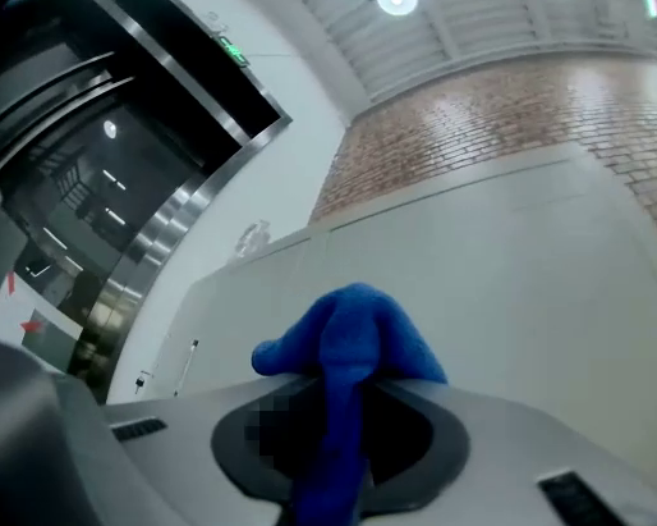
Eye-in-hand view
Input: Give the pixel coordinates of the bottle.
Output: Not in view.
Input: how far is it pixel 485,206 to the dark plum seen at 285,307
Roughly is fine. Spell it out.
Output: No dark plum in view.
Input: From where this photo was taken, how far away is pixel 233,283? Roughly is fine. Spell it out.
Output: Thirty-two centimetres.
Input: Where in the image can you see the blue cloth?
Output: 349,370
